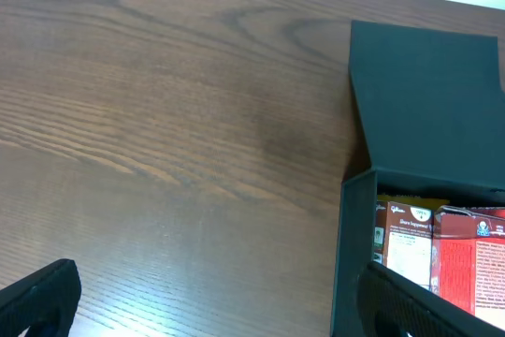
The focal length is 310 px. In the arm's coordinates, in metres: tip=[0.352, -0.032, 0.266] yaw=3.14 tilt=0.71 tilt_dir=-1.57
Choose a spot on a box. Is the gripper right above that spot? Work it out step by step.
Box: pixel (434, 107)
Spot straight below the gripper: (214, 255)
Error right in the picture ≈ 0.264 m
Error up in the picture ≈ 0.174 m
Picture right, in the arm's axes = (cos(yaw), sin(yaw)) = (cos(3.14), sin(3.14)) = (-1.000, 0.002)
Picture up, in the arm's axes = (-sin(yaw), cos(yaw)) = (-0.002, -1.000)
Move = error right * picture right + error up * picture up = 0.264 * (-1.000, 0.002) + 0.174 * (-0.002, -1.000) = (-0.264, -0.173) m
Goal = tip + move = (0.352, -0.032) + (-0.264, -0.173) = (0.088, -0.205) m
Distance to move = sqrt((-0.264)^2 + (-0.173)^2) = 0.316 m
Lined up (within 0.02 m)? 0.316 >= 0.02, so no
